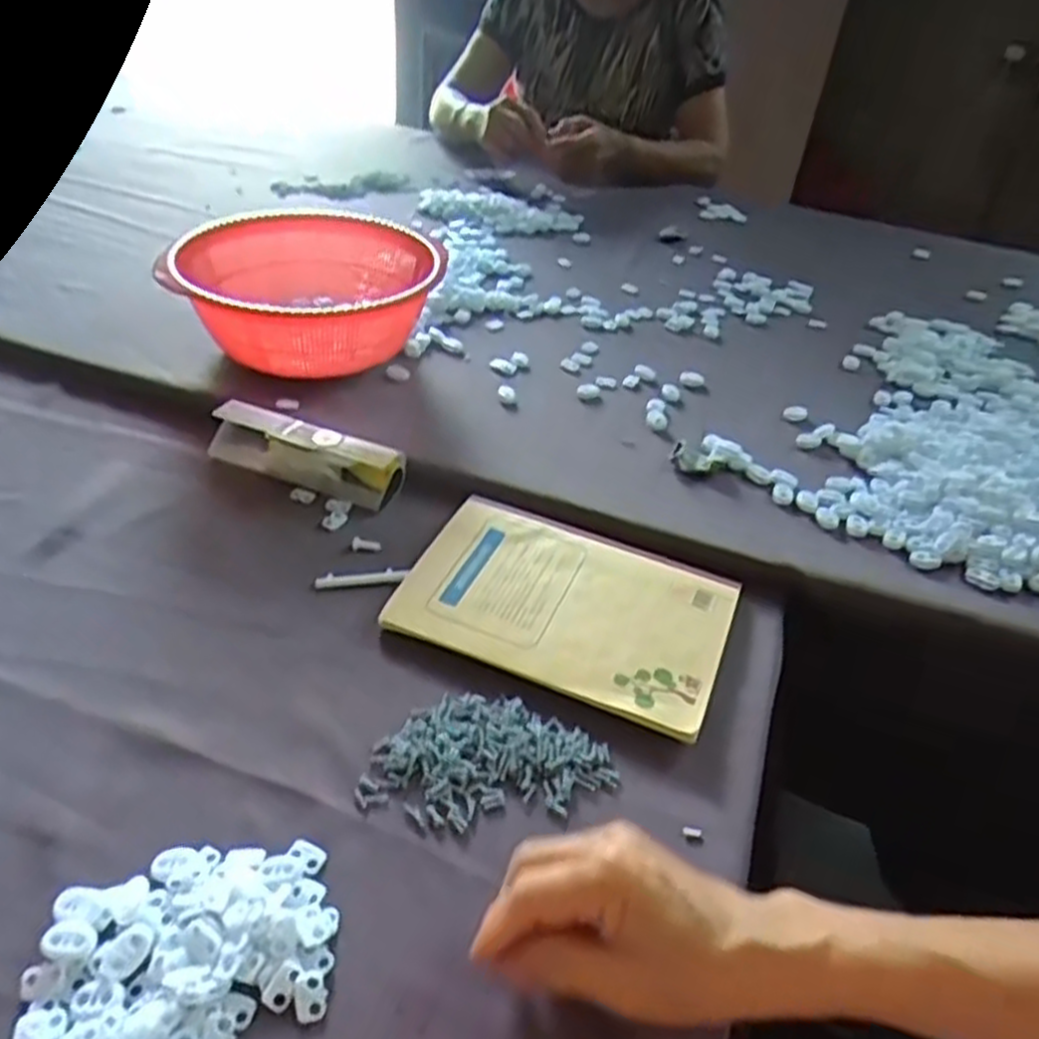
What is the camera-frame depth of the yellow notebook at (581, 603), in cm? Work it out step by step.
Edges: (418, 559), (718, 673)
Physical size across the line of sight ≈ 21.3 cm
Size in the image = √((718 − 418)² + (673 − 559)²) = 321 px
Focal length ≈ 800 px
Depth = focal length × physical size ÷ size in the image = 800 × 21.3 ÷ 321 = 53.1 cm
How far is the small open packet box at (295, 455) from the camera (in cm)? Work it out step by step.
Edges: (212, 415), (403, 477)
Physical size across the line of sight ≈ 15.5 cm
Size in the image = √((403 − 212)² + (477 − 415)²) = 201 px
Depth = focal length × physical size ÷ size in the image = 800 × 15.5 ÷ 201 = 61.7 cm
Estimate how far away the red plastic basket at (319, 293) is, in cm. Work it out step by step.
Edges: (153, 275), (425, 305)
Physical size across the line of sight ≈ 25.0 cm
Size in the image = √((425 − 153)² + (305 − 275)²) = 274 px
Depth = focal length × physical size ÷ size in the image = 800 × 25.0 ÷ 274 = 73.0 cm
